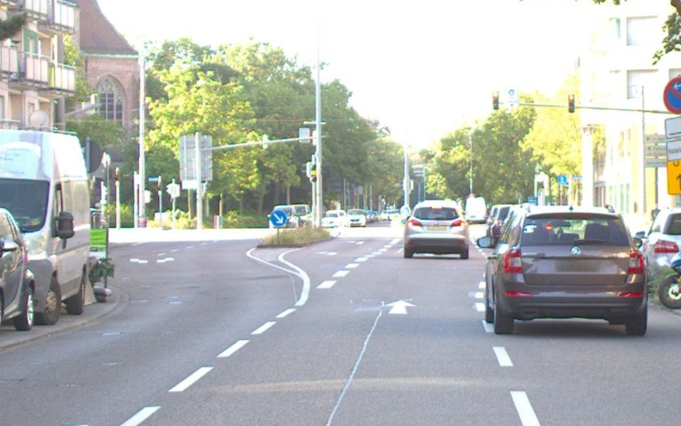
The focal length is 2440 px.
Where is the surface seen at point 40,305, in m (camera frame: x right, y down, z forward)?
(-3.71, 1.13, 30.30)

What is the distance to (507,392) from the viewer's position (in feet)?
64.0

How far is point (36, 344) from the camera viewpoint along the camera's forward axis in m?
28.4

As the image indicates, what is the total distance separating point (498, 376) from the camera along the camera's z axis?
21.2 metres

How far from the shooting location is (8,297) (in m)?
28.7

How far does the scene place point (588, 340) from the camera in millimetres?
26959

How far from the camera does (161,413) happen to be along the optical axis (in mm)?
18032

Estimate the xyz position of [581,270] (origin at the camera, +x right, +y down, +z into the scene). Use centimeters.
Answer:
(260, 61, 2628)

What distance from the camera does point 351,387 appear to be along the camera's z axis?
65.2ft

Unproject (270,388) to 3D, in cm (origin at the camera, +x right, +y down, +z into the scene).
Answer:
(-58, 144, 2014)

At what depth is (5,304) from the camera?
2882 cm

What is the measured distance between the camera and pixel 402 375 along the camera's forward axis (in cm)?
2118
